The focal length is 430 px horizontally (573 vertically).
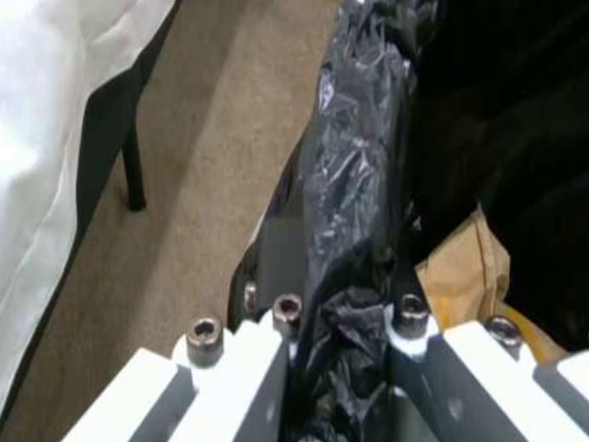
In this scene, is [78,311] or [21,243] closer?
[21,243]

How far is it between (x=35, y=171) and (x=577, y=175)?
265 mm

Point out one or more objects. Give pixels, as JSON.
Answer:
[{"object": "crinkled black liner", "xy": [358, 158]}]

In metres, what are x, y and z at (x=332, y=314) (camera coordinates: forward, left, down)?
(0.100, -0.009, 0.016)

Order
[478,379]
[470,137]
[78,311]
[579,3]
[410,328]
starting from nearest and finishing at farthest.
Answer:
[478,379]
[410,328]
[579,3]
[470,137]
[78,311]

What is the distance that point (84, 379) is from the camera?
1.760 feet

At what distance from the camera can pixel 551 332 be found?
23.2cm

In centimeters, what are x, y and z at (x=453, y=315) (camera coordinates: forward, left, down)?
(23.8, -8.8, 3.9)

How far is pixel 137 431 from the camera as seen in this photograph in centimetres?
7.1

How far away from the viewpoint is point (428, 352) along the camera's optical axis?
0.092m

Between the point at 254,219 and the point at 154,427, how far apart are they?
0.630 m

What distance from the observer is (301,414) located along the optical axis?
9.7 centimetres

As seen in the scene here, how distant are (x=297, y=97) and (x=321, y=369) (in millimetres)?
793

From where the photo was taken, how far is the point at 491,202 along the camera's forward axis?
0.235m

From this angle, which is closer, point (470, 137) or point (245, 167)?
point (470, 137)

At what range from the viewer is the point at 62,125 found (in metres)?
0.222

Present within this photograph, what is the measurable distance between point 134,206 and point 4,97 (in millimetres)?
509

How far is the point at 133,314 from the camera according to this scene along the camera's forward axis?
1.928ft
